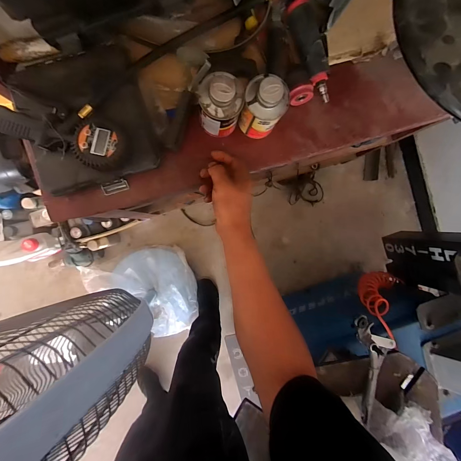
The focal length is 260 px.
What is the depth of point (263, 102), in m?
0.376
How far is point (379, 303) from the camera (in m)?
0.882
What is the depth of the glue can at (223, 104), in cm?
40.0
